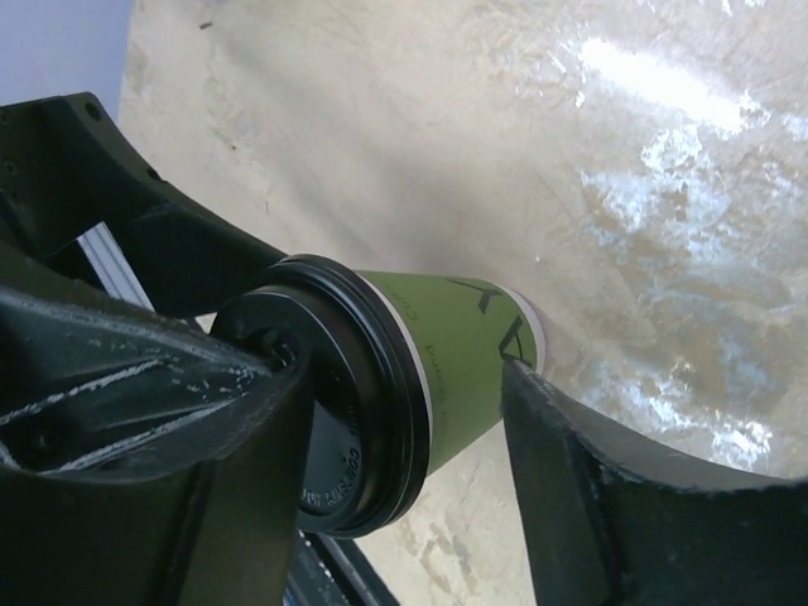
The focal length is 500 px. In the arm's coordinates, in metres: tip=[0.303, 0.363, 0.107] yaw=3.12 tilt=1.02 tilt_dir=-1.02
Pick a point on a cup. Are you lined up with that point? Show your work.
Cup: pixel (474, 341)
Where the gripper would land if lowered straight down: (409, 370)
Error right in the image ≈ -0.001 m
Error up in the image ≈ 0.005 m
Image right, in the arm's axes = (cos(yaw), sin(yaw)) = (cos(3.12), sin(3.12)) = (-1.000, 0.022)
Image up, in the arm's axes = (-sin(yaw), cos(yaw)) = (-0.022, -1.000)
Move = error right · image right + error up · image up = -0.001 · (-1.000, 0.022) + 0.005 · (-0.022, -1.000) = (0.001, -0.005) m
Goal = tip + move = (0.303, 0.363) + (0.001, -0.005) = (0.304, 0.358) m
Distance to move = √(0.001² + (-0.005)²) = 0.005 m
Lined up (within 0.02 m)? 0.005 < 0.02, so yes
